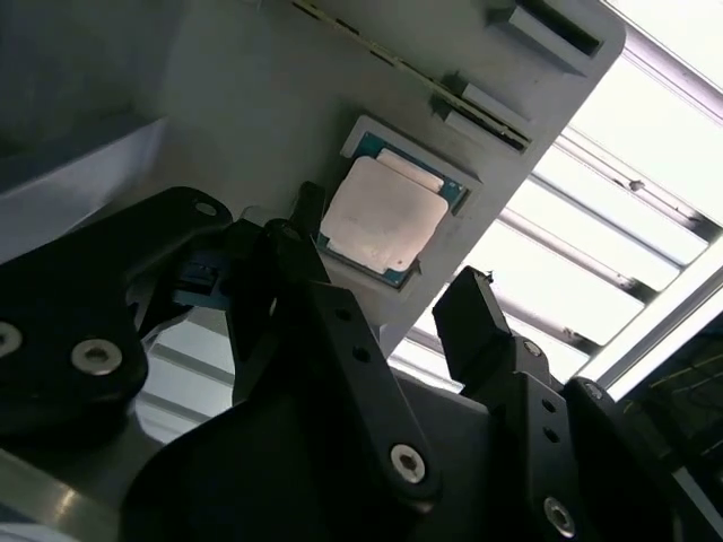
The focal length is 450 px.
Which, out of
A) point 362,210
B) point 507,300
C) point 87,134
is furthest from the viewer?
point 507,300

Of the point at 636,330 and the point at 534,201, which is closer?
the point at 534,201

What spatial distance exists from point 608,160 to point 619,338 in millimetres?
100

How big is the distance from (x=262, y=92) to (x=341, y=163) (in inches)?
1.61

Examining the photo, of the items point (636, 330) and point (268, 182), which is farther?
point (636, 330)

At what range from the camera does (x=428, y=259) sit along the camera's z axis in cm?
20.8

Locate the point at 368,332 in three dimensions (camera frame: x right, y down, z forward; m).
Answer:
(0.002, 0.012, 0.085)

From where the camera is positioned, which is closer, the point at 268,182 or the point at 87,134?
the point at 87,134

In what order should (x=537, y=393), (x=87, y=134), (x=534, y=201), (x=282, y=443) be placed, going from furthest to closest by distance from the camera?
(x=534, y=201), (x=87, y=134), (x=537, y=393), (x=282, y=443)

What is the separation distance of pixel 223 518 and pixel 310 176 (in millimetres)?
152

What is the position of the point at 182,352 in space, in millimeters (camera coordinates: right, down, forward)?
(-98, 46, 245)

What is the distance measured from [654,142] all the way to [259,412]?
0.20m

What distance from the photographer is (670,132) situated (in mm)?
186

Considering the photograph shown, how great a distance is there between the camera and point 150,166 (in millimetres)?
188

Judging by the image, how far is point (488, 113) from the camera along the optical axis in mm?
155

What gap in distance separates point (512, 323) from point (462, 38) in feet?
0.46

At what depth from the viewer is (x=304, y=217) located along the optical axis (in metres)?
0.13

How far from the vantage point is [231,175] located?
7.47 inches

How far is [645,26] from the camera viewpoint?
0.17 m

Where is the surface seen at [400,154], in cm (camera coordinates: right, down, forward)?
(1.6, -4.4, 17.3)

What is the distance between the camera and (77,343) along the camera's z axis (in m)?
0.06

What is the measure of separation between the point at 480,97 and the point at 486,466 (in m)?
0.12

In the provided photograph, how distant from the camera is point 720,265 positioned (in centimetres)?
21.5
